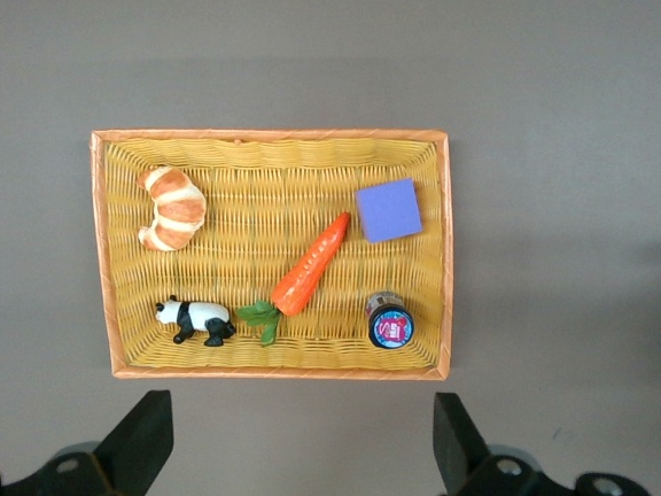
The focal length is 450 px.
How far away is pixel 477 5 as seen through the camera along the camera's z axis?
1.734 ft

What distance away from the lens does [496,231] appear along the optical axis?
559 mm

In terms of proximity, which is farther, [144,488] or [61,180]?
[61,180]

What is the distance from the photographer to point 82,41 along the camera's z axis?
0.535 meters

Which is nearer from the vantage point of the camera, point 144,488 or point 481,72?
point 144,488

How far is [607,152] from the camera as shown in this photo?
54.8 cm

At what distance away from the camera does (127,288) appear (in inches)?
20.93

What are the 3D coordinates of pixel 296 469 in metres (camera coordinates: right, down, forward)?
(-0.046, 0.298, 0.596)

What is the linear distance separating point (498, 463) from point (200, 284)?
1.639ft

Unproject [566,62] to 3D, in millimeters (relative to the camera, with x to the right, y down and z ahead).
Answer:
(286, -225, 536)

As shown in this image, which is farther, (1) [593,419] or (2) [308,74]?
(1) [593,419]

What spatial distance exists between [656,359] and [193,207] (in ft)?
2.036

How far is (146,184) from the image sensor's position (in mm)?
516

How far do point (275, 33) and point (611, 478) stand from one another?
0.549 metres

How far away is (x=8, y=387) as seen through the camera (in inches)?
23.01

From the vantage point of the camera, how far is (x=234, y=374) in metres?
0.513

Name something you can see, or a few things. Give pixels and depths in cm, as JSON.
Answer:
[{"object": "yellow-orange woven tray", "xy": [108, 257], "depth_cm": 50.6}]

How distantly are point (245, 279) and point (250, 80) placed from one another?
24.4 cm
